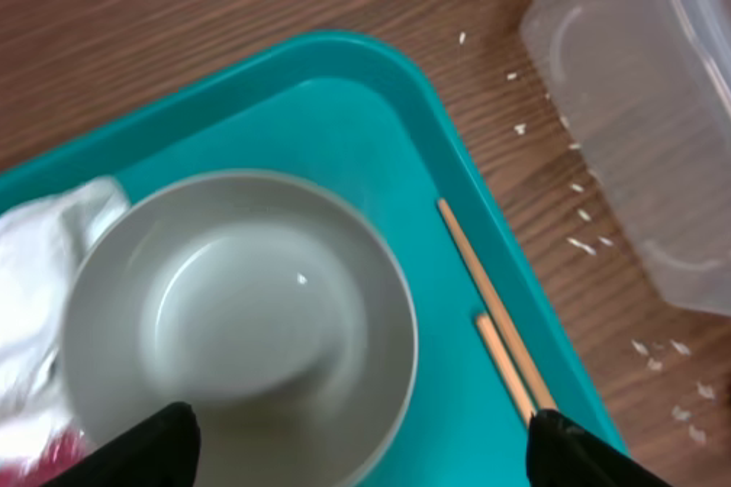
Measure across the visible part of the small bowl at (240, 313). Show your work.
Physical size ≈ 12.2 cm
Edge pixels: (103, 237), (388, 444)
Size in the image = √((388 - 103)² + (444 - 237)²) = 352 px
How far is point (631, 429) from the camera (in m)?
0.230
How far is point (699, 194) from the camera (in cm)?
17.1
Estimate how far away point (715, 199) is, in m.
0.164
